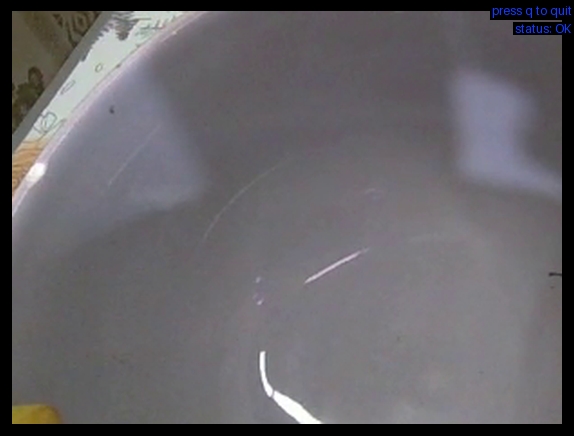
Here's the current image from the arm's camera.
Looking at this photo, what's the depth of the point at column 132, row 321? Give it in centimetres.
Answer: approx. 12.6cm
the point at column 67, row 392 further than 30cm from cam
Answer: no
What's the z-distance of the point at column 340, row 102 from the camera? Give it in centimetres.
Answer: approx. 12.2cm
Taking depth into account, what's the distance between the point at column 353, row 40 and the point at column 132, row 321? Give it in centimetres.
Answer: approx. 6.0cm
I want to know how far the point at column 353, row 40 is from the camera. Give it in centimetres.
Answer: approx. 11.3cm
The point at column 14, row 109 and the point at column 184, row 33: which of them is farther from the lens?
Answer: the point at column 14, row 109
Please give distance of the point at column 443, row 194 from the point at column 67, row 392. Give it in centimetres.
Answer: approx. 7.0cm
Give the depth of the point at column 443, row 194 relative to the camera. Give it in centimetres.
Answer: approx. 12.5cm
